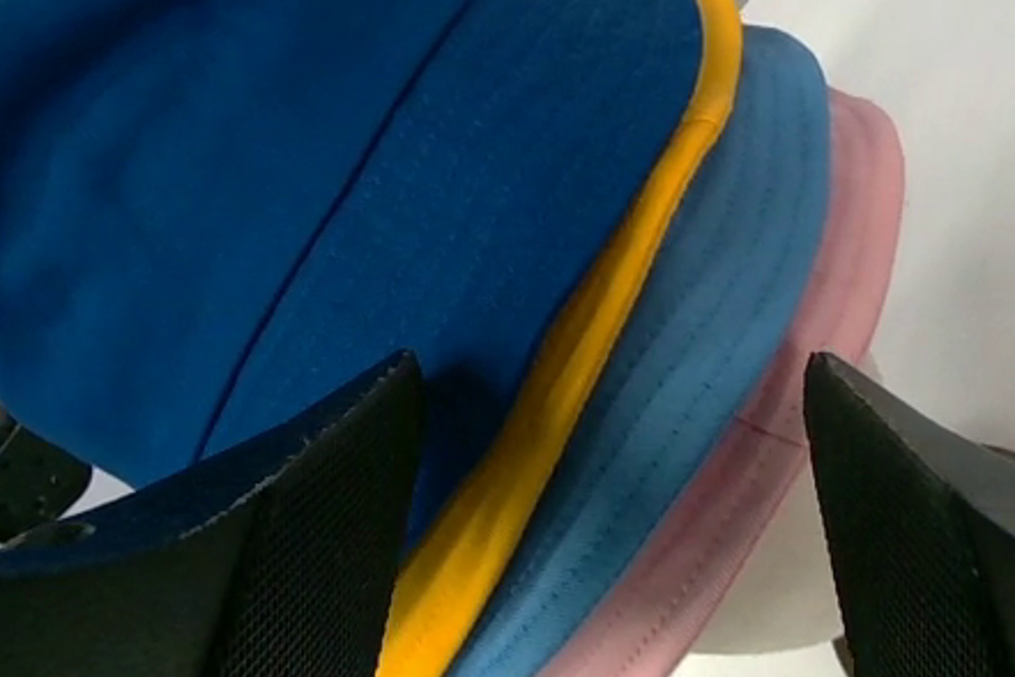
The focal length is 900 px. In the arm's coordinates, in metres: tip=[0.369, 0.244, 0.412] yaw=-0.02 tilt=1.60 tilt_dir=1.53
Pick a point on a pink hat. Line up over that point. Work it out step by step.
Pink hat: at (631, 643)
Going straight down, the gripper lands at: (661, 392)
Offset right in the image ≈ -0.029 m
Offset up in the image ≈ -0.029 m
Image right, in the arm's axes = (cos(yaw), sin(yaw)) = (cos(-0.02), sin(-0.02)) = (1.000, -0.020)
Image up, in the arm's axes = (-sin(yaw), cos(yaw)) = (0.020, 1.000)
Move = offset right × image right + offset up × image up = -0.029 × (1.000, -0.020) + (-0.029) × (0.020, 1.000) = (-0.030, -0.028) m
Goal = tip + move = (0.369, 0.244) + (-0.030, -0.028) = (0.339, 0.216) m
Distance to move = √((-0.030)² + (-0.028)²) = 0.041 m
Lined up before the move (within 0.02 m)? 0.041 ≥ 0.02, so no
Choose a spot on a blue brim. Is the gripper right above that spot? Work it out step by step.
Blue brim: at (723, 288)
Going straight down, the gripper lands at: (661, 392)
Offset right in the image ≈ 0.014 m
Offset up in the image ≈ 0.018 m
Image right, in the arm's axes = (cos(yaw), sin(yaw)) = (cos(-0.02), sin(-0.02)) = (1.000, -0.020)
Image up, in the arm's axes = (-sin(yaw), cos(yaw)) = (0.020, 1.000)
Move = offset right × image right + offset up × image up = 0.014 × (1.000, -0.020) + 0.018 × (0.020, 1.000) = (0.014, 0.018) m
Goal = tip + move = (0.369, 0.244) + (0.014, 0.018) = (0.383, 0.262) m
Distance to move = √(0.014² + 0.018²) = 0.023 m
Lined up (within 0.02 m)? 0.023 ≥ 0.02, so no
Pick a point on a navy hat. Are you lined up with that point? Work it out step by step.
Navy hat: at (242, 125)
Going straight down, the gripper lands at: (661, 392)
Offset right in the image ≈ -0.051 m
Offset up in the image ≈ 0.048 m
Image right, in the arm's axes = (cos(yaw), sin(yaw)) = (cos(-0.02), sin(-0.02)) = (1.000, -0.020)
Image up, in the arm's axes = (-sin(yaw), cos(yaw)) = (0.020, 1.000)
Move = offset right × image right + offset up × image up = -0.051 × (1.000, -0.020) + 0.048 × (0.020, 1.000) = (-0.050, 0.049) m
Goal = tip + move = (0.369, 0.244) + (-0.050, 0.049) = (0.319, 0.293) m
Distance to move = √((-0.050)² + 0.049²) = 0.070 m
Lined up (within 0.02 m)? 0.070 ≥ 0.02, so no
